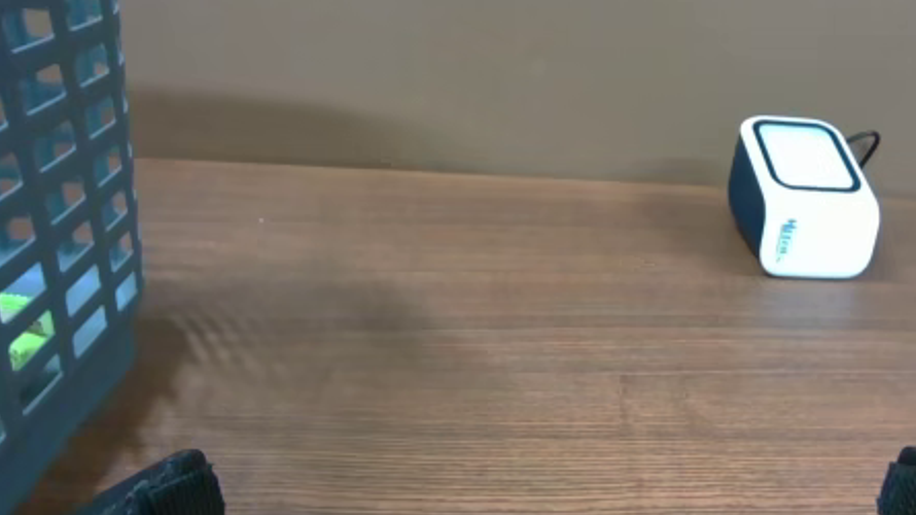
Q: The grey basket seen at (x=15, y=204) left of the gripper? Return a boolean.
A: True
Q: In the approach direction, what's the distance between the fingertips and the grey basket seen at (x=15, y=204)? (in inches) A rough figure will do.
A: 6 in.
